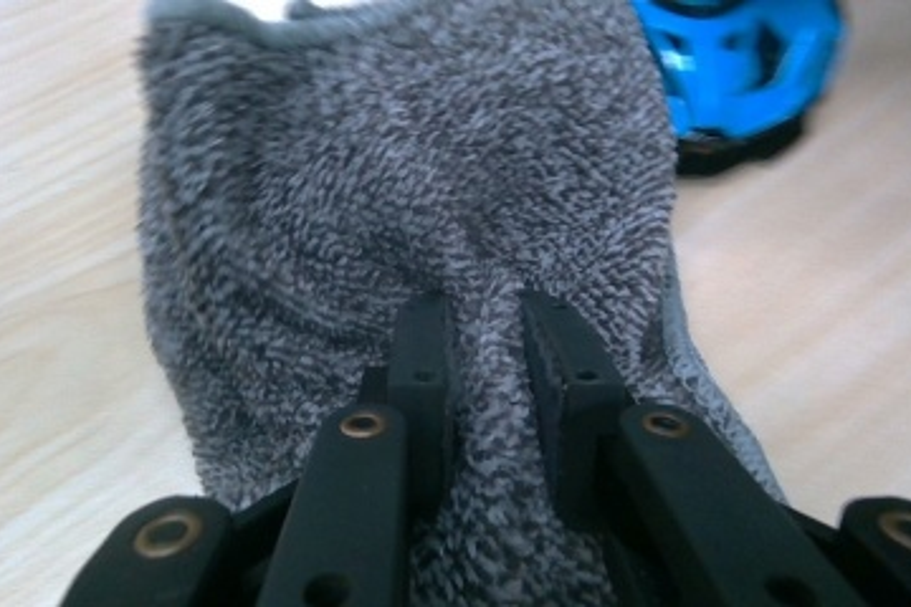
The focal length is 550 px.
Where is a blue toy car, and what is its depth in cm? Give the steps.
Position in the image: (745, 51)
Opposite edges: (664, 78), (831, 78)
Span in pixels = 831 - 664 = 167 px
Physical span ≈ 4.0 cm
Depth = focal length * physical span / span in pixels = 550 * 4.0 / 167 = 13.2 cm
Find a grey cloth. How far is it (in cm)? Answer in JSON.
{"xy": [406, 147], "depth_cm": 9.7}
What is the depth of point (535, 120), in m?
0.102
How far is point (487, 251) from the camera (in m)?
0.099
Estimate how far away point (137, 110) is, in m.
0.156
